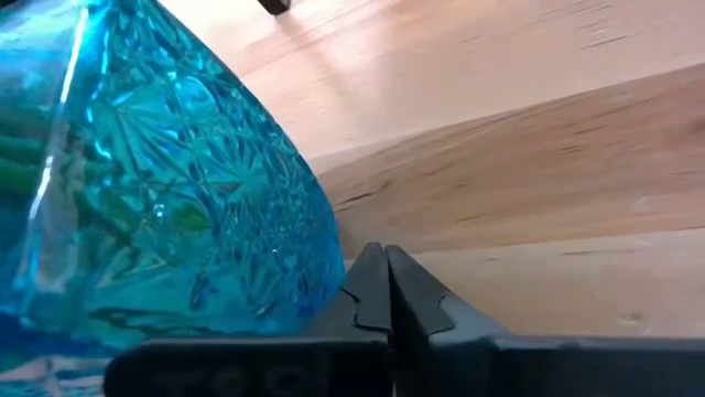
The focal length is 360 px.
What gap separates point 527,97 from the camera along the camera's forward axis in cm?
10.3

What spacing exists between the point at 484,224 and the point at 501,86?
1.73 inches

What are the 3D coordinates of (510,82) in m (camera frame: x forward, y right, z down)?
(0.107, 0.047, -0.036)

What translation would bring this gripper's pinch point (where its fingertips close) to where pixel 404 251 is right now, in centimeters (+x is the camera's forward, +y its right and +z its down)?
(-0.9, 0.4, -0.5)

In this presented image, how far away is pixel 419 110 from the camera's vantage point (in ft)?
0.40

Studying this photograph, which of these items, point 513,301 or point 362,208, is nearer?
point 513,301

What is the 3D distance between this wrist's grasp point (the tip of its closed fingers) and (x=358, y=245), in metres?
0.01

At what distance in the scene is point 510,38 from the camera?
4.44 inches

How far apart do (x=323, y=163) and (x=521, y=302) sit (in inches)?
3.25

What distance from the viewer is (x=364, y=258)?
0.09 m

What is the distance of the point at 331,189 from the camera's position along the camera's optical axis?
0.428 ft

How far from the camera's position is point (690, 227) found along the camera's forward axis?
2.95 inches

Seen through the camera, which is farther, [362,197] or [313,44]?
[313,44]

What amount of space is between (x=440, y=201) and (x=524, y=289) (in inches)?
1.31

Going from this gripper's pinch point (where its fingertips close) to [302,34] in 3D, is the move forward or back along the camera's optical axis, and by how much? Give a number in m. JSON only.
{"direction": "forward", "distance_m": 0.064}

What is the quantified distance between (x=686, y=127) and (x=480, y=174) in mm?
46

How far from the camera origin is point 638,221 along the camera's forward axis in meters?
0.08

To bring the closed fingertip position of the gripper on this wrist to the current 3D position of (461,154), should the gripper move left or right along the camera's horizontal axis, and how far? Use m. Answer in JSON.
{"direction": "right", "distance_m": 0.022}

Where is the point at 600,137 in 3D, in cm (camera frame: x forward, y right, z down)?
(9.0, 6.2, -1.6)

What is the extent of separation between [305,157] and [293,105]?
0.03 meters

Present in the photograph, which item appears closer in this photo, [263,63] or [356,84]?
[356,84]

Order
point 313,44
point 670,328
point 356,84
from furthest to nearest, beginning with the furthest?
point 313,44 → point 356,84 → point 670,328

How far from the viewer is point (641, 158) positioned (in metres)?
0.08

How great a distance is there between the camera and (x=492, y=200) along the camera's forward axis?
0.10 m

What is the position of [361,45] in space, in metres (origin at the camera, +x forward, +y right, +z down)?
(0.148, 0.003, -0.064)

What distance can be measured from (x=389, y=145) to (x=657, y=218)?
0.07 m

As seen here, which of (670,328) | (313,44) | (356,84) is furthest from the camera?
(313,44)
